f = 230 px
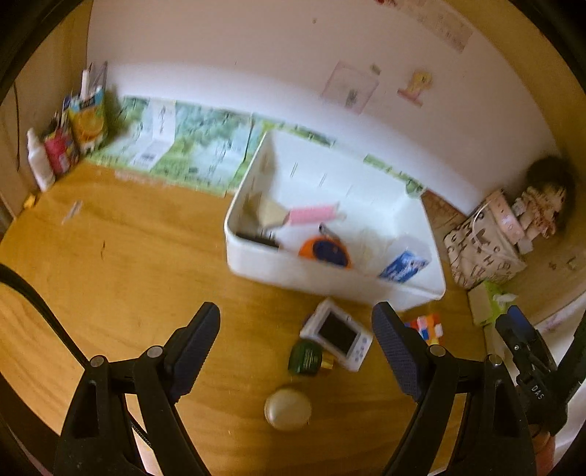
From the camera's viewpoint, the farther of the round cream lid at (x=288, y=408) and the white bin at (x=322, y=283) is the white bin.
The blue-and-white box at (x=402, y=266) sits 30.5 cm from the camera.
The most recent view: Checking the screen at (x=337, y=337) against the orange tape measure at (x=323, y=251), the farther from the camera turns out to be the orange tape measure.
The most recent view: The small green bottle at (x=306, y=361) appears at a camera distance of 21.2 cm.
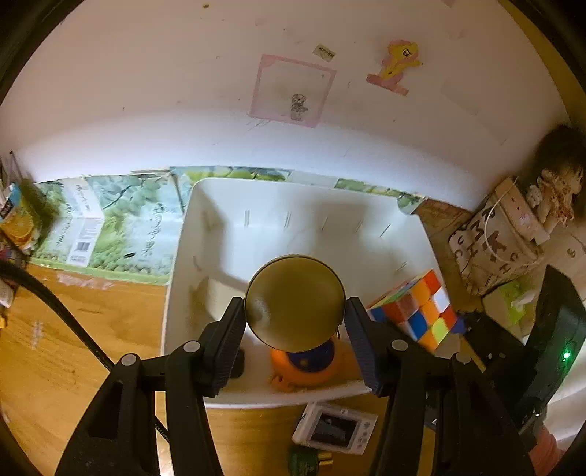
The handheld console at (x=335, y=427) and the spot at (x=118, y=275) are 33.4 cm apart.
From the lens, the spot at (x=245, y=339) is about 24.1 cm away.
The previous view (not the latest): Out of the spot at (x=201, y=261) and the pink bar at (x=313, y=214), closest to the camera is the spot at (x=201, y=261).
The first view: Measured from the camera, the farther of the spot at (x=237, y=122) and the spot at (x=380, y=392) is the spot at (x=237, y=122).
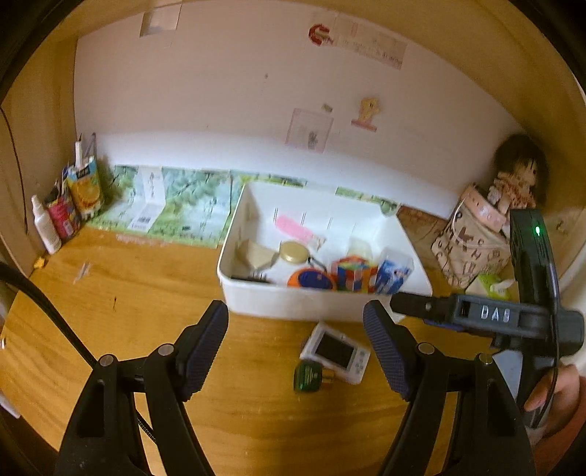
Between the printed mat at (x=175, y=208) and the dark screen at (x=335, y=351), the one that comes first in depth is the dark screen.
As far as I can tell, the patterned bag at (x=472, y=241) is 38.0 cm from the camera.
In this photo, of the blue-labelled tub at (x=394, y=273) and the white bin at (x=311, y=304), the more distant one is the blue-labelled tub.
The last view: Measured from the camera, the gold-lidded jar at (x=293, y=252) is 39.9 cm away.
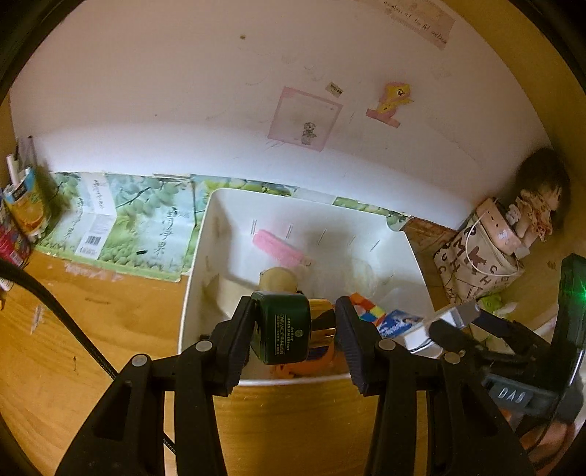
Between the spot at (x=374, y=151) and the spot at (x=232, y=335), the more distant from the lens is the spot at (x=374, y=151).
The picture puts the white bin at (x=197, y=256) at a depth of 22.8 cm.
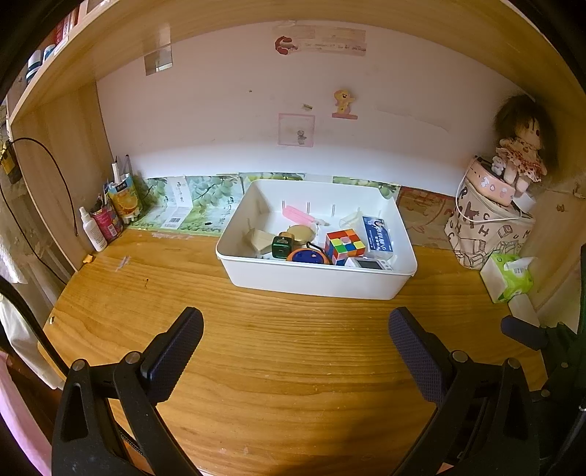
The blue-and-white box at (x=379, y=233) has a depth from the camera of 41.3 cm.
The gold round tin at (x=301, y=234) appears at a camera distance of 45.7 cm.
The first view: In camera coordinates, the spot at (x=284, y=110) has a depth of 32.1 cm.
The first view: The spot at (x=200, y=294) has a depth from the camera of 25.2 cm.
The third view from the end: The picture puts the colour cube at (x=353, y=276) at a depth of 31.9 cm.
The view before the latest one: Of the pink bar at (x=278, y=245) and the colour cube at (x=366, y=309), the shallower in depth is the colour cube.
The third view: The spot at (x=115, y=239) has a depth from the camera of 34.5 cm.
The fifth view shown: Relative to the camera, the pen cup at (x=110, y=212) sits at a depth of 44.7 cm.
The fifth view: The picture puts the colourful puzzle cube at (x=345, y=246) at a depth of 37.7 cm.
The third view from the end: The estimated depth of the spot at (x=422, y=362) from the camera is 6.5 cm.
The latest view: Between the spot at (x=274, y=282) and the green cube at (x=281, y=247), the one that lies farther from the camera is the green cube at (x=281, y=247).
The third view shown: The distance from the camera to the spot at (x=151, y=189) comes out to 41.9 cm.
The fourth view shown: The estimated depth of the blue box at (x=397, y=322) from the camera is 24.1 cm.
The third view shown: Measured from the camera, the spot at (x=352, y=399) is 24.1 cm away.
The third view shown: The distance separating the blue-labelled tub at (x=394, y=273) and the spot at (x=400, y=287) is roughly 6.0 cm.
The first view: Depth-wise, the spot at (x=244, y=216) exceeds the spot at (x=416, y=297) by 4.6 cm.
